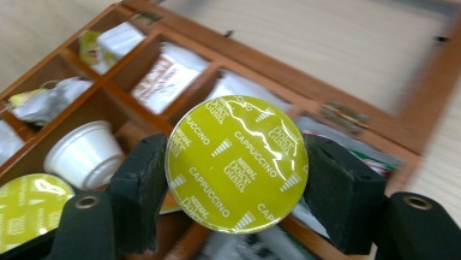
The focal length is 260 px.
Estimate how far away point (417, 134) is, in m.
0.14
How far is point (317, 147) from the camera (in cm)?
7.9
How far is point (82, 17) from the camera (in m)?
0.32
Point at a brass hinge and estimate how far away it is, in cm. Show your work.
Location: (353, 120)
Edge pixels: (322, 107), (367, 128)
Size in the image = √((367 − 322)² + (128 − 107)²) = 50 px
Physical size ≈ 2.6 cm
Distance = focal length × physical size ÷ size in the image = 260 × 2.6 ÷ 50 = 13.5 cm
